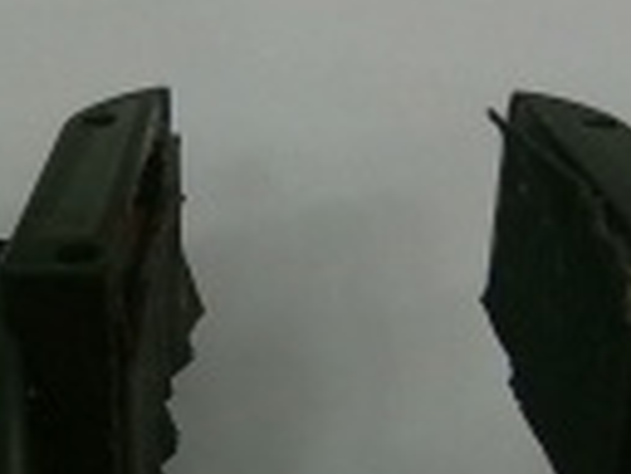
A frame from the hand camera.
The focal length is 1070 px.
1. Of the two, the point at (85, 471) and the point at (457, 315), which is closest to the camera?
The point at (85, 471)
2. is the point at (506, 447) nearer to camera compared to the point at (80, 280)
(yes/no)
No
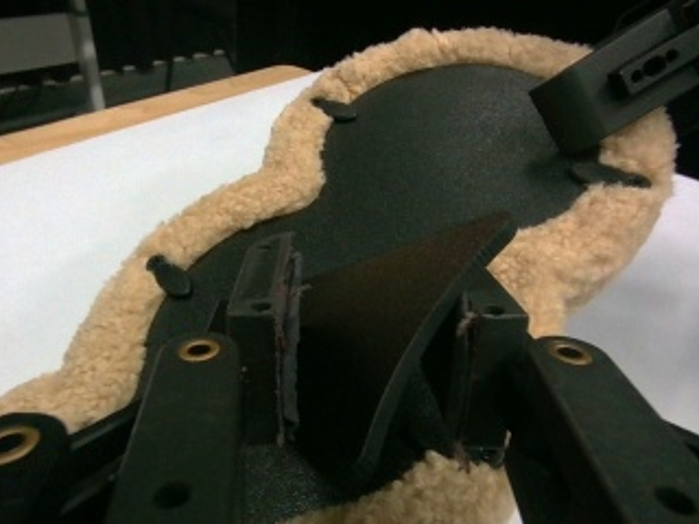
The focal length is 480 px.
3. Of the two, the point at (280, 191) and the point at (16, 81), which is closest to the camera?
The point at (280, 191)
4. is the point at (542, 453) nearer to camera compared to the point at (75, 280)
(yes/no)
Yes
